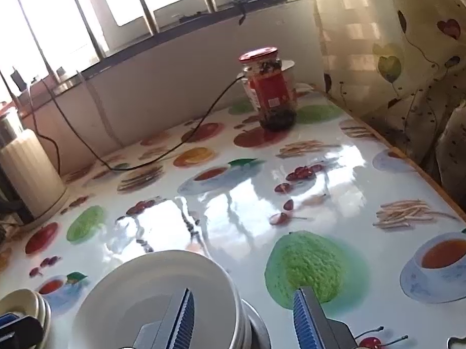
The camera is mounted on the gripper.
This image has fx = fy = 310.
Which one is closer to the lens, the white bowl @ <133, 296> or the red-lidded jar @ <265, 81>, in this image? The closer one is the white bowl.
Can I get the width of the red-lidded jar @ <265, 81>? Around 6.8 cm across.
